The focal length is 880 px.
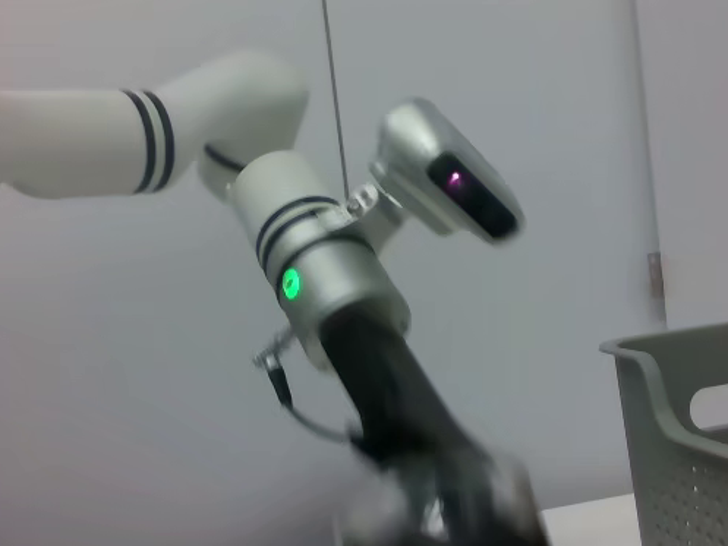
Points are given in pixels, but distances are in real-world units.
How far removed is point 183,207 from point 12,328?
203mm

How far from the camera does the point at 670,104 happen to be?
85.5 cm

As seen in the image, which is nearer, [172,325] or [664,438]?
[664,438]

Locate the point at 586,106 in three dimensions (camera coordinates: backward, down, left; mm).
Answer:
(-888, -165, -220)

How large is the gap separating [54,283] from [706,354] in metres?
0.60

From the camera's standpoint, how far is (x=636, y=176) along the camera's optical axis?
2.935ft

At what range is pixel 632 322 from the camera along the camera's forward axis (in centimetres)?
90.2

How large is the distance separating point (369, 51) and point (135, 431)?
44.0cm

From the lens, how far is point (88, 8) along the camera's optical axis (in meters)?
0.85

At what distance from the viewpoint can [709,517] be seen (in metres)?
0.44

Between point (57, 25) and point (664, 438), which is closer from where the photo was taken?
point (664, 438)

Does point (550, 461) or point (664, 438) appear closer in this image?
point (664, 438)

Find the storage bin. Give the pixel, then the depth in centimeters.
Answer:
[714, 477], 42.6 centimeters

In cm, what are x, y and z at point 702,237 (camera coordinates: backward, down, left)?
(-83.8, -3.3, -31.5)

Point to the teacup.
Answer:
(447,542)

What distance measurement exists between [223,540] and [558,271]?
432mm

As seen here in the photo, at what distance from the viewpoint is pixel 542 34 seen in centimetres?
88.1

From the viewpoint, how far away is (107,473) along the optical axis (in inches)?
34.51

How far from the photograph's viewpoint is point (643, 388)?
47.0 centimetres
